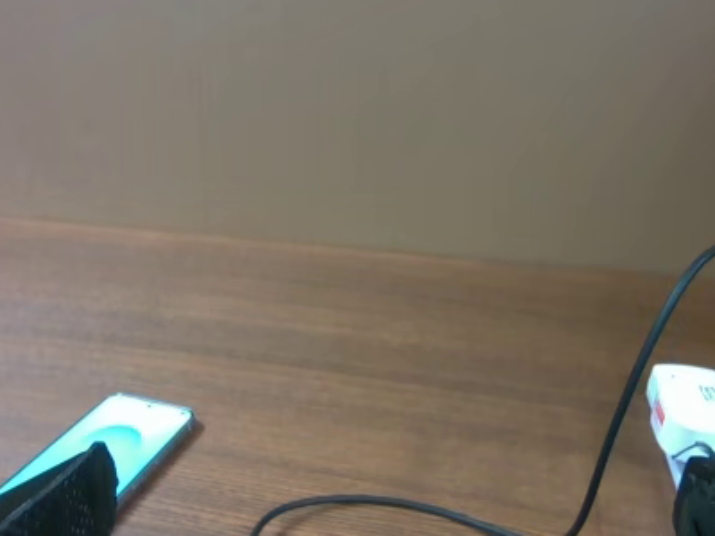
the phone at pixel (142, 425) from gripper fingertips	32.4 cm
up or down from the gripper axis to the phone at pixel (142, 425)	down
